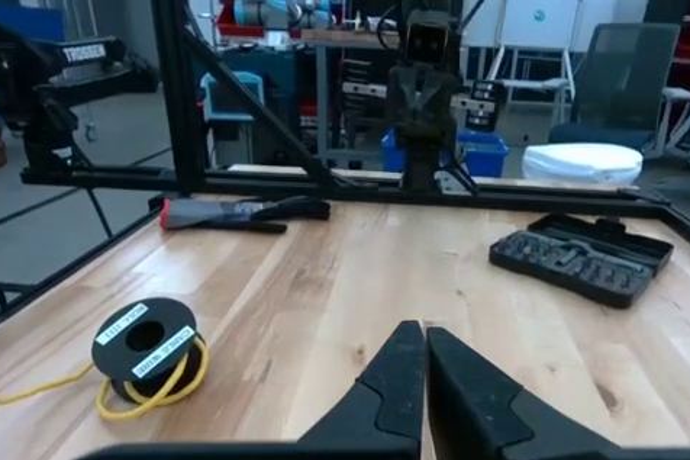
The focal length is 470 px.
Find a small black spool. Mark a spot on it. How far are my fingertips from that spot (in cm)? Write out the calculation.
Where the fingertips would meet: pixel (426, 344), depth: about 10.9 cm
Small black spool: pixel (144, 340), depth: about 32.4 cm
Forward = object depth - fingertip depth = 32.4 - 10.9 = 21.5 cm
Right of the fingertips: about -17.5 cm
Down from the fingertips: about 3.4 cm
Distance = sqrt(forward^2 + right^2 + down^2) = sqrt(21.5^2 + (-17.5)^2 + 3.4^2) = 27.9 cm
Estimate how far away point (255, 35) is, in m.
2.405
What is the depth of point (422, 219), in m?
0.660
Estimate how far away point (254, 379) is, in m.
0.348
